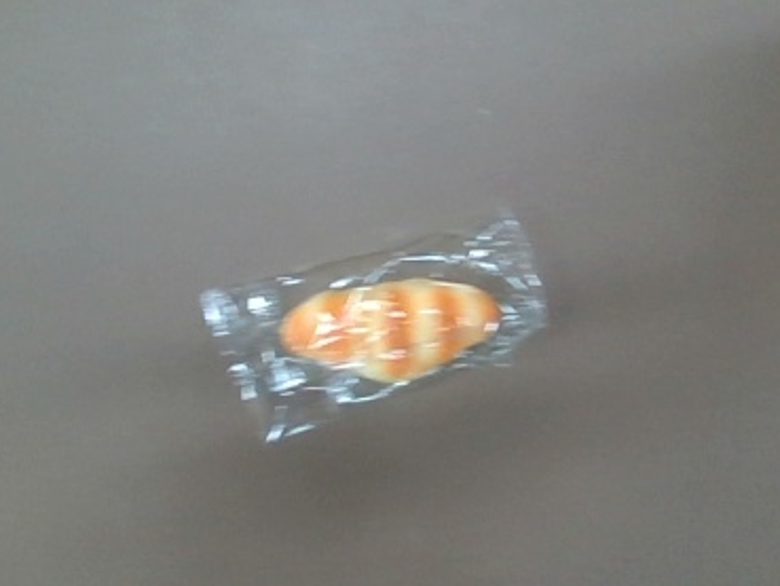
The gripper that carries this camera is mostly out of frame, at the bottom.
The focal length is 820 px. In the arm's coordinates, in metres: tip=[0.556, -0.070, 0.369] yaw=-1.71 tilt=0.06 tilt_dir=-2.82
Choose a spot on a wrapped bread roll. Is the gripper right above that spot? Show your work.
Wrapped bread roll: at (383, 331)
Spot straight below the gripper: (361, 270)
Offset right in the image ~ 0.013 m
Offset up in the image ~ -0.035 m
Image right, in the arm's axes = (cos(yaw), sin(yaw)) = (cos(-1.71), sin(-1.71)) = (-0.139, -0.990)
Image up, in the arm's axes = (-sin(yaw), cos(yaw)) = (0.990, -0.139)
Move = offset right * image right + offset up * image up = 0.013 * (-0.139, -0.990) + (-0.035) * (0.990, -0.139) = (-0.036, -0.008) m
New position = tip + move = (0.556, -0.070) + (-0.036, -0.008) = (0.520, -0.078) m
Length of the move = sqrt((-0.036)**2 + (-0.008)**2) = 0.037 m
Lined up (within 0.02 m)? 0.037 >= 0.02, so no
